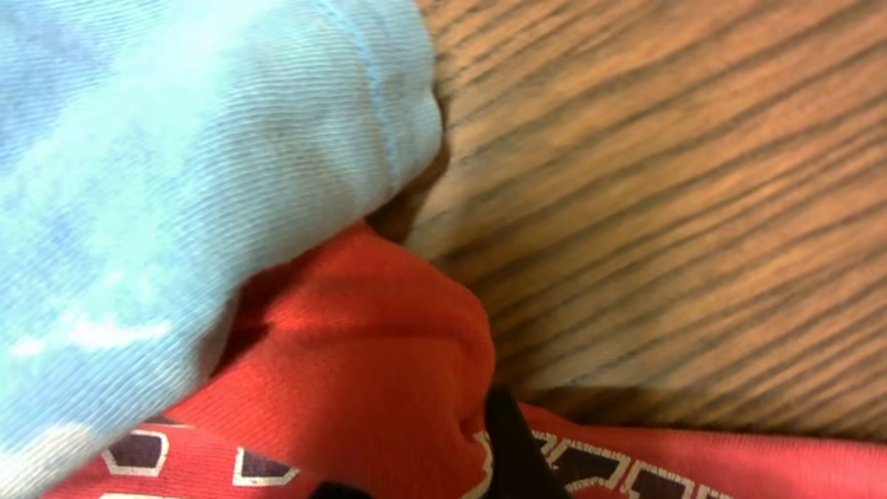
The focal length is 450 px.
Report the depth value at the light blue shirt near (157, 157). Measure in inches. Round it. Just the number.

3

